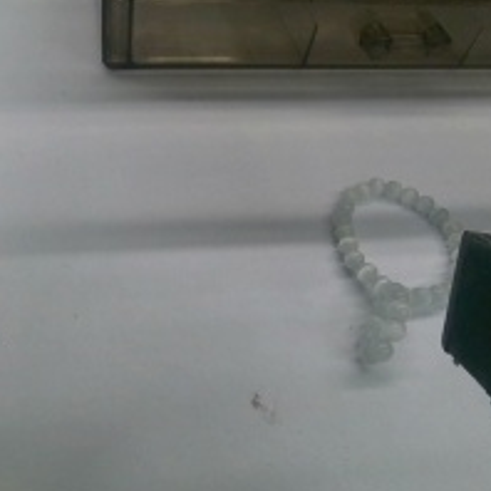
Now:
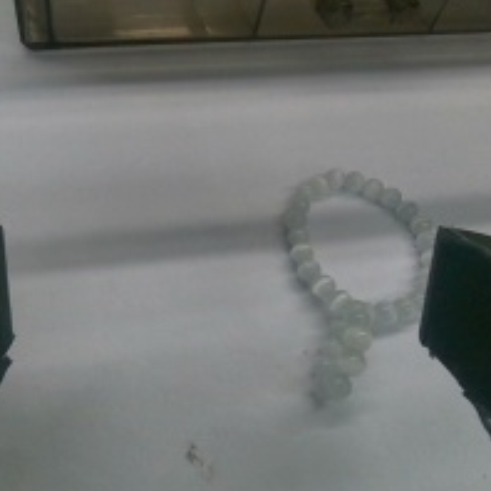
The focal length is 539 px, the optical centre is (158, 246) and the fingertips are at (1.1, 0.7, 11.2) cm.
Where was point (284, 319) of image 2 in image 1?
[331, 299]
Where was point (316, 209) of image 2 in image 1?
[359, 211]
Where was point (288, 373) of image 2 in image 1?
[336, 343]
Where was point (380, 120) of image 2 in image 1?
[415, 139]
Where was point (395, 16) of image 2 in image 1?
[430, 51]
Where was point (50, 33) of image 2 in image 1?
[129, 56]
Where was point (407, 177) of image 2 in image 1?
[440, 188]
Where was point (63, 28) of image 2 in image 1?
[140, 52]
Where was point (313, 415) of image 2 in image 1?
[360, 377]
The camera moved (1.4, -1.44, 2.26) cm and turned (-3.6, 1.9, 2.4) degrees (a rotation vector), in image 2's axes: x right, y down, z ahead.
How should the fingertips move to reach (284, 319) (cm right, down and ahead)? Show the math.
In image 1: (331, 299)
Lens distortion: small
Without the rotation = (331, 299) rotated by (3.6, -1.9, -2.4) degrees = (312, 258)
Disparity in y = 258 − 319 = -61 px
Pixels from centre = 258 − 246 = 12 px
Depth = (focal length × move down − pixels from centre × move ahead) / disparity = (539 × (-1.44) − 12 × 2.26) / (-61) = (-776.16 − 27.12) / (-61) = -803.28 / (-61) = 13.2 cm
Right of the camera = (x − centre x) × depth / focal length = (284 − 158) × 13.2 / 539 = 3.1 cm
Down from the camera = (y − centre y) × depth / focal length = (319 − 246) × 13.2 / 539 = 1.8 cm
From the fingertips = (right, down, depth) − fingertips = (3.1, 1.8, 13.2) − (1.1, 0.7, 11.2) = (2.0, 1.1, 2.0) cm
Would closing now pinch that exact spot? no
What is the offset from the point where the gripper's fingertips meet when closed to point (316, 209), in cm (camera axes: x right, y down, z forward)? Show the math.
In image 1: (359, 211)
Lens distortion: small
Without the rotation = (359, 211) rotated by (3.6, -1.9, -2.4) degrees = (338, 169)
Disparity in y = 169 − 209 = -40 px
Pixels from centre = 169 − 246 = -77 px
Depth = (focal length × move down − pixels from centre × move ahead) / disparity = (539 × (-1.44) − (-77) × 2.26) / (-40) = (-776.16 − (-174.02)) / (-40) = -602.14 / (-40) = 15.1 cm
Right of the camera = (x − centre x) × depth / focal length = (316 − 158) × 15.1 / 539 = 4.4 cm
Down from the camera = (y − centre y) × depth / focal length = (209 − 246) × 15.1 / 539 = -1.0 cm
From the fingertips = (right, down, depth) − fingertips = (4.4, -1.0, 15.1) − (1.1, 0.7, 11.2) = (3.3, -1.7, 3.9) cm
Would closing now pinch that exact spot? no
